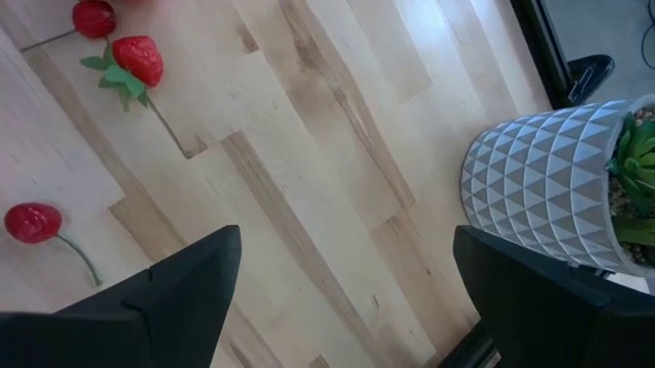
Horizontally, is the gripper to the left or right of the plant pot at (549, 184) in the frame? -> left
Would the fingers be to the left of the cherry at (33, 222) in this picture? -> no
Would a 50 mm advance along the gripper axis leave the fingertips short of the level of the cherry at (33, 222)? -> yes
